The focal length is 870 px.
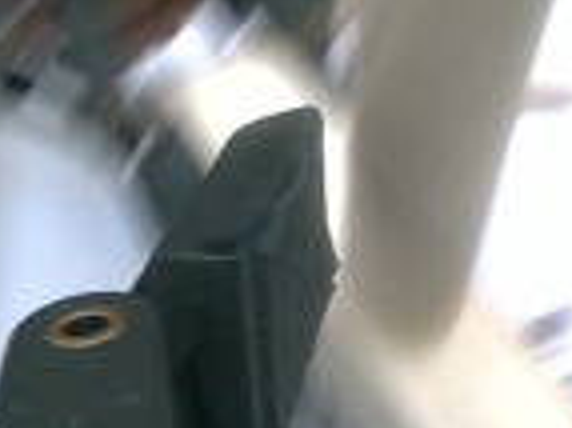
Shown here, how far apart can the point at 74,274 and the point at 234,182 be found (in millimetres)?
231

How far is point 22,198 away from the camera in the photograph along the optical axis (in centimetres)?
32.8

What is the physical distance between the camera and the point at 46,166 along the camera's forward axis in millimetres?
340

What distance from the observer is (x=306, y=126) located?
96 mm

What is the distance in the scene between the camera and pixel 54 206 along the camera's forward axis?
0.33 meters

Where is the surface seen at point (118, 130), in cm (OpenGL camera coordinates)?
(-3.0, 1.6, -16.8)

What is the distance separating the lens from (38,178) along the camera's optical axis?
1.099 feet

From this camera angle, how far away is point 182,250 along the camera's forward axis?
7.5cm

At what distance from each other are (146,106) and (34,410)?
0.11 m

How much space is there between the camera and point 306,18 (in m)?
0.18

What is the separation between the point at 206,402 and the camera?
0.258 feet

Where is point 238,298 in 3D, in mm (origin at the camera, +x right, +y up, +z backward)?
(-4, -7, -74)

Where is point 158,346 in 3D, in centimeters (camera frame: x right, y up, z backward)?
(-0.9, -1.0, -6.8)

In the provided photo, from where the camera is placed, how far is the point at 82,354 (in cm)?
6.8
